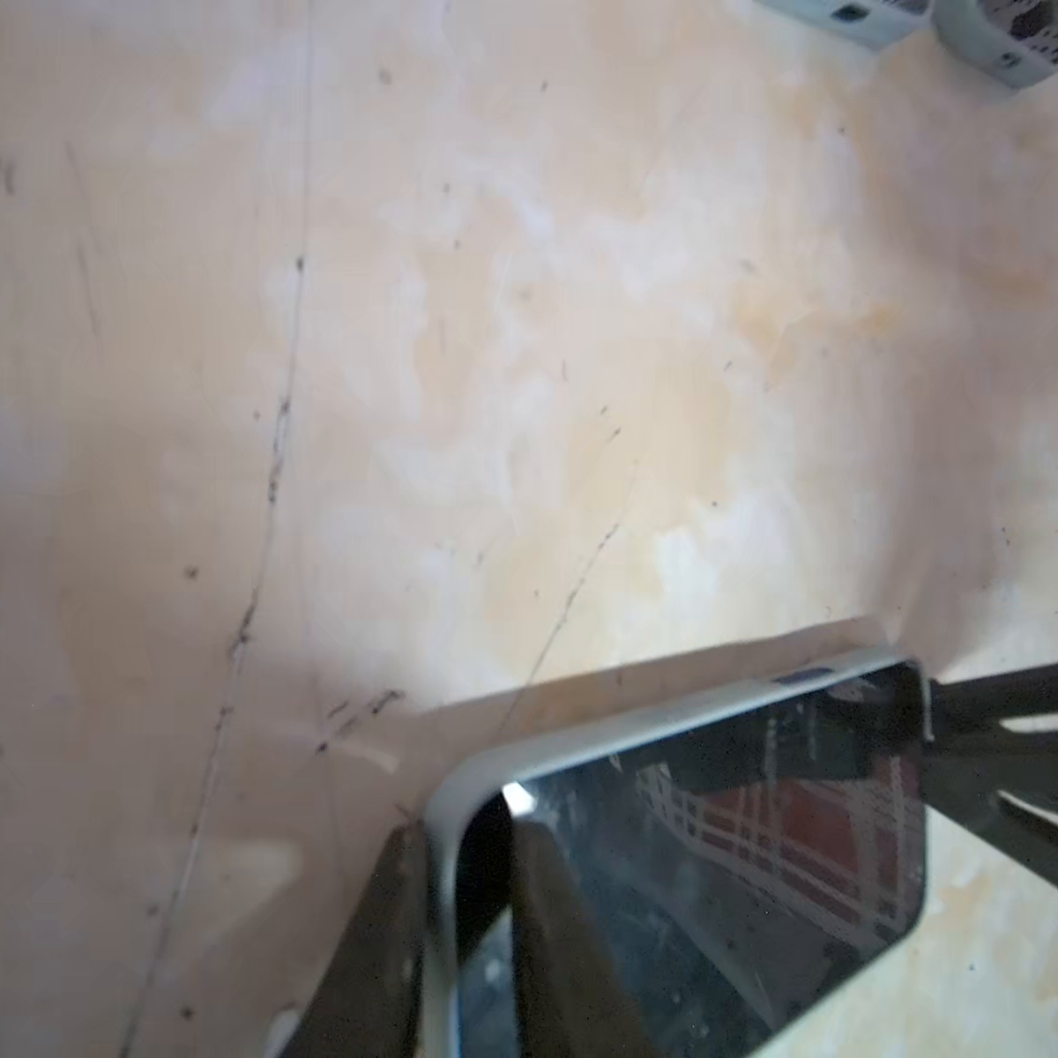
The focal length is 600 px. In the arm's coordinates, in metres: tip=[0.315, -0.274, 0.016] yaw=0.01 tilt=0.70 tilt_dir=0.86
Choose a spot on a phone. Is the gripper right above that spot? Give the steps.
Phone: at (729, 809)
Spot straight below the gripper: (465, 867)
Error right in the picture ≈ 0.060 m
Error up in the picture ≈ -0.003 m
Picture right, in the arm's axes = (cos(yaw), sin(yaw)) = (cos(0.01), sin(0.01)) = (1.000, 0.010)
Picture up, in the arm's axes = (-sin(yaw), cos(yaw)) = (-0.010, 1.000)
Move = error right × picture right + error up × picture up = 0.060 × (1.000, 0.010) + (-0.003) × (-0.010, 1.000) = (0.060, -0.002) m
Target = tip + move = (0.315, -0.274) + (0.060, -0.002) = (0.375, -0.276) m
Length of the move = √(0.060² + (-0.002)²) = 0.060 m
Lined up (within 0.02 m)? 0.060 ≥ 0.02, so no
